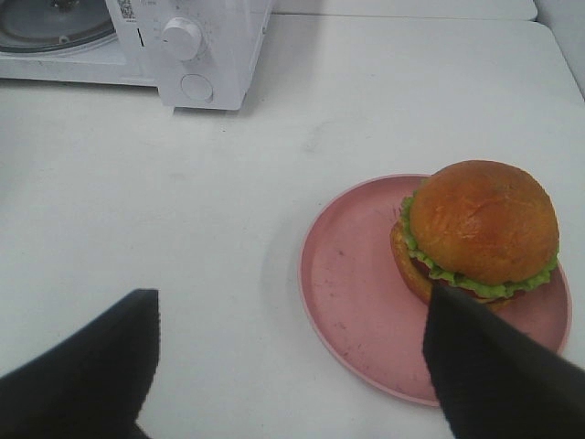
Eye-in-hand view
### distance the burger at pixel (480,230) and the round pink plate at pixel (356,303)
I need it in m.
0.118

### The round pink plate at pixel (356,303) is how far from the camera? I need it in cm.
37.9

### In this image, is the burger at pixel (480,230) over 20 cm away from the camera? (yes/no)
Yes

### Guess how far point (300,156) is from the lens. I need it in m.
0.498

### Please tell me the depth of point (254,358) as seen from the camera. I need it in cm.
35.8

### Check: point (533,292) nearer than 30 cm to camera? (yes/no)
No

